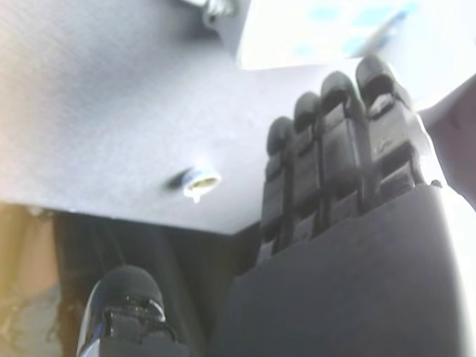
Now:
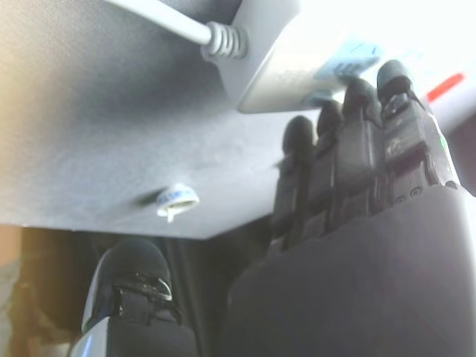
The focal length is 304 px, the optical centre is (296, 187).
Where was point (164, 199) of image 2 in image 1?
[189, 179]
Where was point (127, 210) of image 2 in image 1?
[159, 194]
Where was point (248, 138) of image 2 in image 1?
[255, 110]
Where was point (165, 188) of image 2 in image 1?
[190, 168]
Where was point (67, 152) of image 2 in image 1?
[103, 126]
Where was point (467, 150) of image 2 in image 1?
[474, 115]
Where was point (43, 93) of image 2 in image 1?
[84, 64]
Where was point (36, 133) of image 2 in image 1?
[79, 105]
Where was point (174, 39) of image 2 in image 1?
[180, 6]
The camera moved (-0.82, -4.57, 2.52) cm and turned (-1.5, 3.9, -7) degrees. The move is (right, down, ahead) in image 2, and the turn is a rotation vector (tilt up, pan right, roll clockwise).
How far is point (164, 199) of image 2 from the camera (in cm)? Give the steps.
Match in image 1: (189, 179)
Lens distortion: small
Without the rotation = (189, 179) rotated by (1.5, -3.9, 7) degrees = (167, 156)
Parallax in y = 156 − 199 = -43 px
Pixels from centre = 156 − 187 = -31 px
Depth = (focal length × move down − pixels from centre × move ahead) ÷ parallax = (304 × (-4.57) − (-31) × 2.52) ÷ (-43) = (-1389.28 − (-78.12)) ÷ (-43) = -1311.16 ÷ (-43) = 30.5 cm
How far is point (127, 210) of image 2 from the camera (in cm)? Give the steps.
Match in image 1: (159, 194)
Lens distortion: small
Without the rotation = (159, 194) rotated by (1.5, -3.9, 7) degrees = (134, 168)
Parallax in y = 168 − 210 = -42 px
Pixels from centre = 168 − 187 = -19 px
Depth = (focal length × move down − pixels from centre × move ahead) ÷ parallax = (304 × (-4.57) − (-19) × 2.52) ÷ (-42) = (-1389.28 − (-47.88)) ÷ (-42) = -1341.4 ÷ (-42) = 31.9 cm
